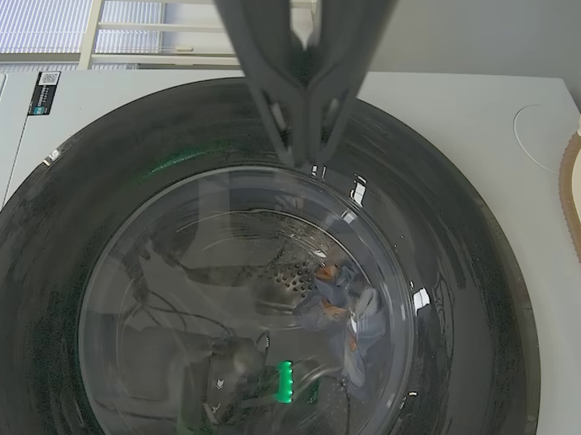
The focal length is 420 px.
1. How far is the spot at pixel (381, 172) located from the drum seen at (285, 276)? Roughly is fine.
Approx. 5 inches
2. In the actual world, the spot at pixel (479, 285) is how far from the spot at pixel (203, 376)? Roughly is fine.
Approx. 10 inches
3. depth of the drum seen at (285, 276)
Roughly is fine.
Approx. 15 inches
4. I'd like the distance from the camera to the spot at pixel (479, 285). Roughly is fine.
Approx. 13 inches
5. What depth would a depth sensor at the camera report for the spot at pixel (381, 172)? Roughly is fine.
Approx. 15 inches
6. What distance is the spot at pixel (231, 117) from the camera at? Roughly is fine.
Approx. 15 inches
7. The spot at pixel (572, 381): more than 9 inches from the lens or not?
Yes
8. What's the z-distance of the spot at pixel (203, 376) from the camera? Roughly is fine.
Approx. 13 inches
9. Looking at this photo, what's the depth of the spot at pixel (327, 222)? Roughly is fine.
Approx. 16 inches
